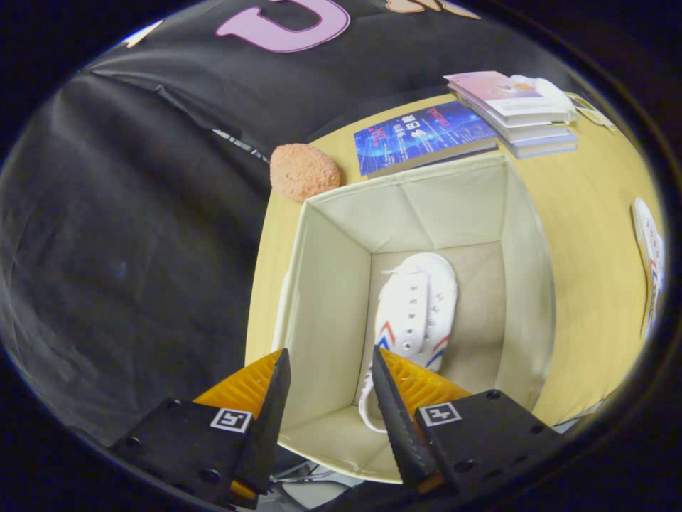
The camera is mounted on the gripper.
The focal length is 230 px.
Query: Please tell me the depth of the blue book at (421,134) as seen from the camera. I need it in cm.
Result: 36.2 centimeters
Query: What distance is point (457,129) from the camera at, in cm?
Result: 32.3 centimeters
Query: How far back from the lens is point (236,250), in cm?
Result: 66.5 centimeters
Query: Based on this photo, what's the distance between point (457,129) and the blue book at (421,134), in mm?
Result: 72 millimeters
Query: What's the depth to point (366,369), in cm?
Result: 29.7 centimeters
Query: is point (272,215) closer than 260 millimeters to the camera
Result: no
